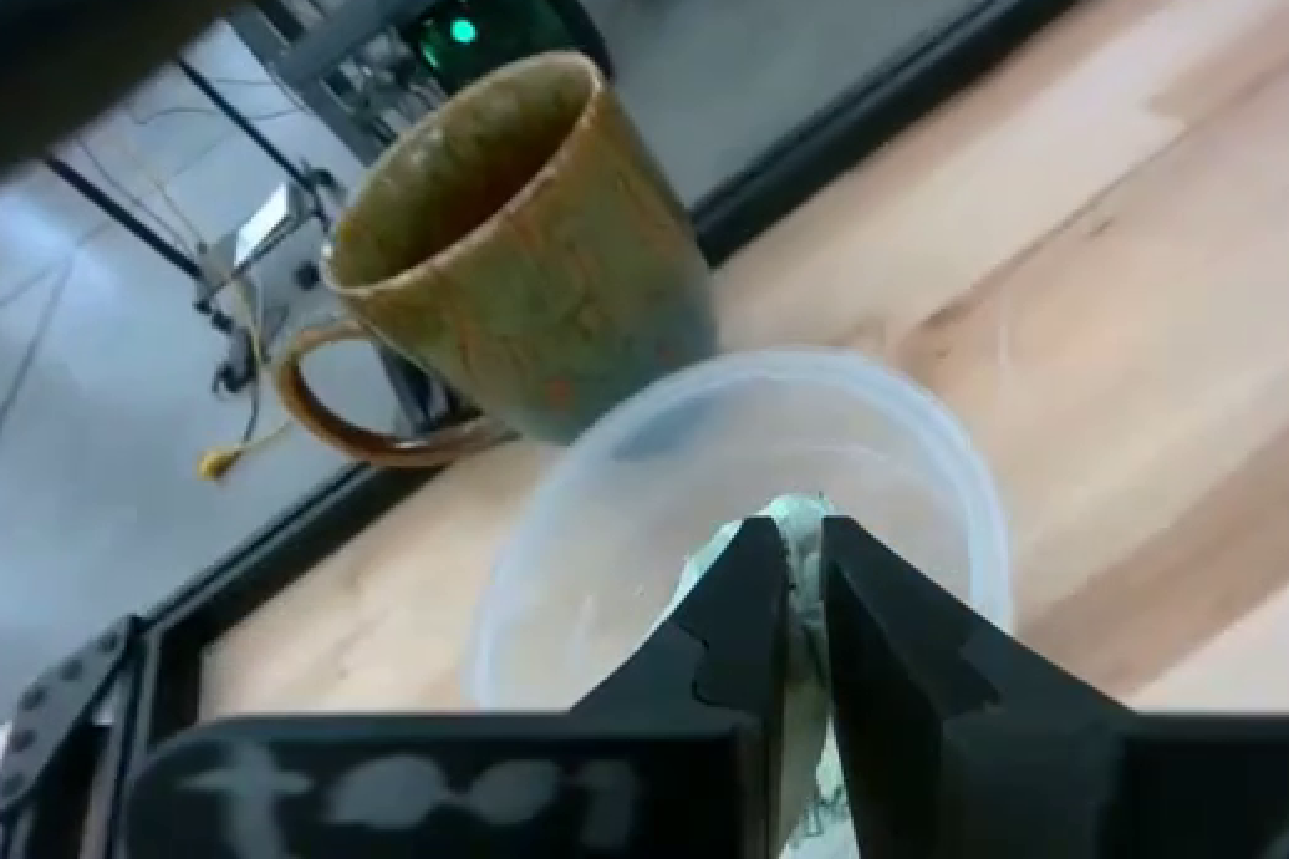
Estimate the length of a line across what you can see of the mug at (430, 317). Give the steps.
Actual span ~ 14.0 cm
Edges: (287, 405), (663, 175)
Span in pixels = sqrt((663 - 287)**2 + (405 - 175)**2) = 441 px
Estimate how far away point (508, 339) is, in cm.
22.1
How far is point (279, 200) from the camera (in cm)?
303.5
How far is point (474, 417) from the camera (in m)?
0.33
